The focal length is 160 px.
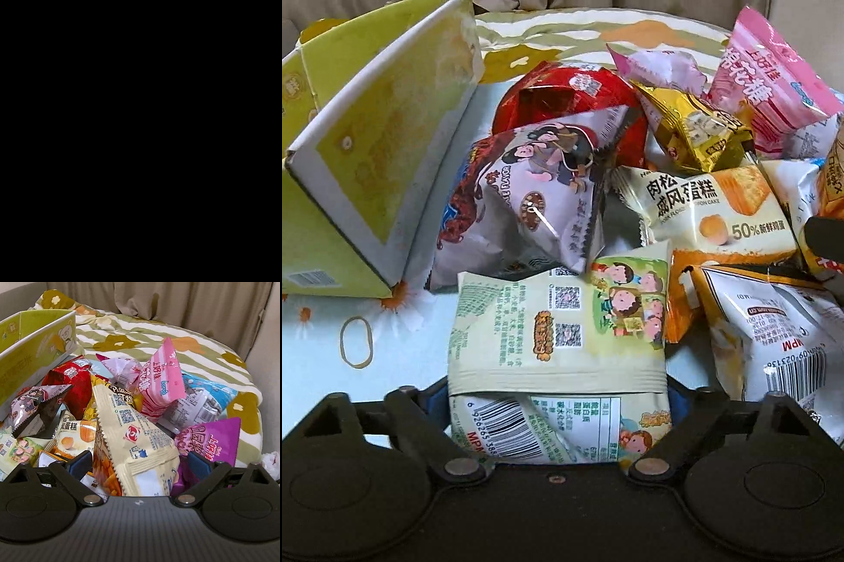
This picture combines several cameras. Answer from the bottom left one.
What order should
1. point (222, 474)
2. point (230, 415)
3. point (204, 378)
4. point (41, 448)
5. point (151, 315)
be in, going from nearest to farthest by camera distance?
point (222, 474)
point (41, 448)
point (230, 415)
point (204, 378)
point (151, 315)

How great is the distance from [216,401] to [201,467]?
18.0cm

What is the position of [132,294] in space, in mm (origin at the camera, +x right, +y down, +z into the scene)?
(-65, -1074, 1035)

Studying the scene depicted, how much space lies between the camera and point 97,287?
1.061m

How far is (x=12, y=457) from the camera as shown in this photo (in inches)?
5.96

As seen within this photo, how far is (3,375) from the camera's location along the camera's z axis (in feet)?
0.647

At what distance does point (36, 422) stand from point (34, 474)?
14.9 cm

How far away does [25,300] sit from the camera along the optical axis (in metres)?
0.856

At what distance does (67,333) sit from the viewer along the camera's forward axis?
12.93 inches

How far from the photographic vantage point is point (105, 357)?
287mm

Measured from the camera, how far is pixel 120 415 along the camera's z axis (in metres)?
0.117

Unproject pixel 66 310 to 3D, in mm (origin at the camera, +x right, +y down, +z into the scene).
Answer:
(-194, -292, 315)

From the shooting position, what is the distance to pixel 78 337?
2.681 ft

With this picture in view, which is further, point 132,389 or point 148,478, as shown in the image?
point 132,389

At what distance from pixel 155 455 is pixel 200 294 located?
4.638 feet

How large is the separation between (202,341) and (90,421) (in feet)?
3.435

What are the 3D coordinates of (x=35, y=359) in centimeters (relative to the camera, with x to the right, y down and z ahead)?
(-21.8, -12.9, 26.4)

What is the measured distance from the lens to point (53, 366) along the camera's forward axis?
1.118 ft

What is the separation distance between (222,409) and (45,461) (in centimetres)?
27.6

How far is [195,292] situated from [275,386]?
944 millimetres

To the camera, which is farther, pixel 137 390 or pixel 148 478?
pixel 137 390

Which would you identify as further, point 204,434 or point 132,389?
point 132,389

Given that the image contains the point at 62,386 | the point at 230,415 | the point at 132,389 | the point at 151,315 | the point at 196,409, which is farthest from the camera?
the point at 151,315
